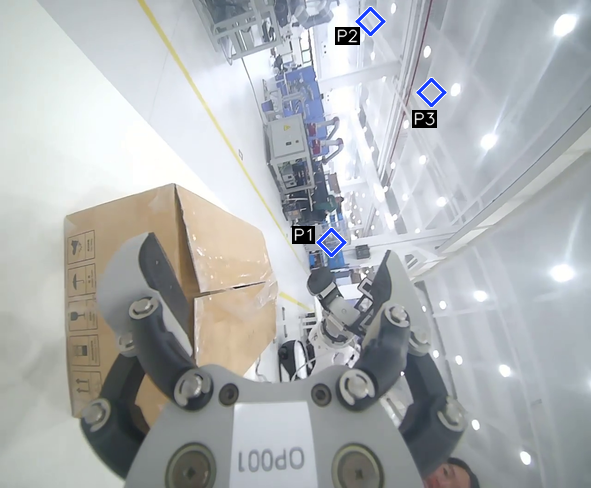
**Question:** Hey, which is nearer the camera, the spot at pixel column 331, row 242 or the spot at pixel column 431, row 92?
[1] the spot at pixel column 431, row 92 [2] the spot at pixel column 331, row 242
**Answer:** 1

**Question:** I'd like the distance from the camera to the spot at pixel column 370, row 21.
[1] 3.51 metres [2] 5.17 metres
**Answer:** 2

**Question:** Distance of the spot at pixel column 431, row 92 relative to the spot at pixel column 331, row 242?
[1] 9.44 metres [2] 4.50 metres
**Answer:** 2

